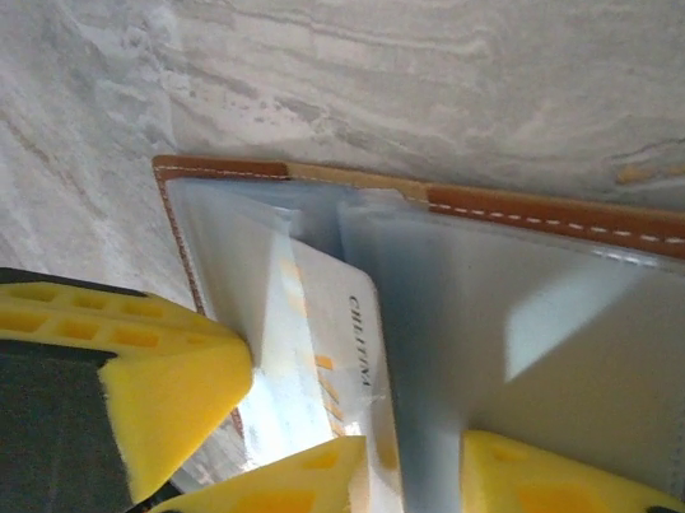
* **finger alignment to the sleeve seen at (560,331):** Right 0.021 meters, up 0.033 meters.
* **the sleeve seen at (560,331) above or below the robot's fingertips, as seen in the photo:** Above.
